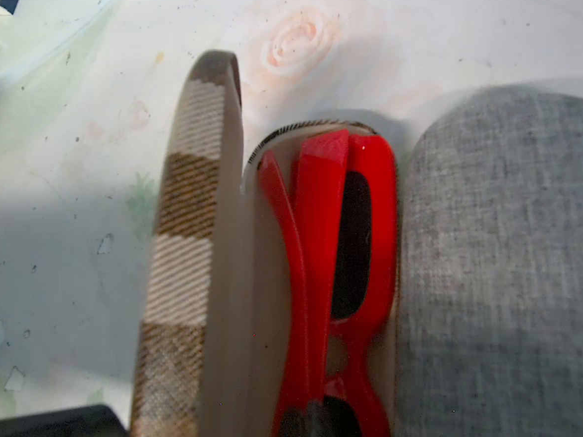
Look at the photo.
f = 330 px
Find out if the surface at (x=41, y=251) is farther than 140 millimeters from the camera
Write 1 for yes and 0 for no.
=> 1
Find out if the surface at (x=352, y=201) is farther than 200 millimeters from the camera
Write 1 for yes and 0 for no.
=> 0
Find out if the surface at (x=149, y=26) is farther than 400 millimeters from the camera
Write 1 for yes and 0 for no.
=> 0
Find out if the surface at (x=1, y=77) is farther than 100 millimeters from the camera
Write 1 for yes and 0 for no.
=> 1
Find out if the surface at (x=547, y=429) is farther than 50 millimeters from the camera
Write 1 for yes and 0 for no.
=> 1
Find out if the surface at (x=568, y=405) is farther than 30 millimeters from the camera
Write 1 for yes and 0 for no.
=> 1
